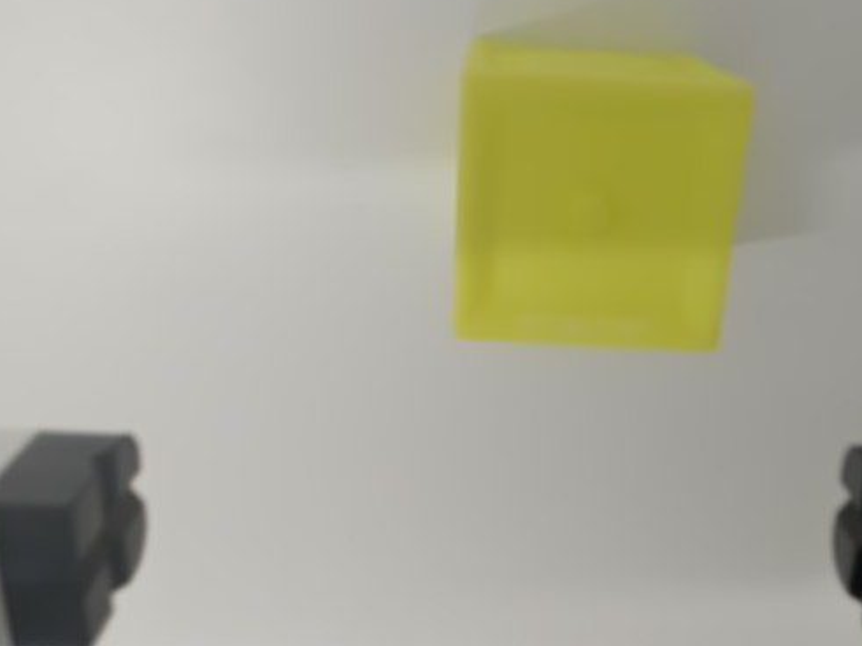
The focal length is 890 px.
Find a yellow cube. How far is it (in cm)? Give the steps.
Pixel: (599, 183)
Endpoints: (459, 187), (735, 207)
Span in pixels = √((735 − 459)² + (207 − 187)²) = 277 px
Actual span ≈ 5.4 cm
Distance from the camera = focal length × actual span / span in pixels = 890 × 5.4 / 277 = 17.4 cm
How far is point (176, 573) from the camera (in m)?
0.257
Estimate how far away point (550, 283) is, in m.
0.176
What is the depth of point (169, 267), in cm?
23.0
